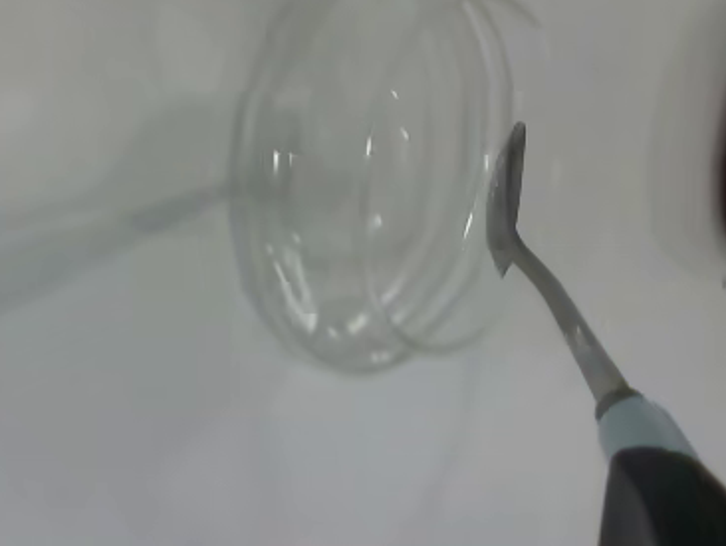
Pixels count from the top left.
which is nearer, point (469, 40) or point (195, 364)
point (195, 364)
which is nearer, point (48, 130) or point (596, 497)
point (48, 130)
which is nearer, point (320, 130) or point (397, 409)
point (320, 130)
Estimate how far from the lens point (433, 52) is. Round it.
about 27 centimetres
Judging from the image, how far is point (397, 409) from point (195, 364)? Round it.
about 7 centimetres
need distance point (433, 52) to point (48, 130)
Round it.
about 11 centimetres
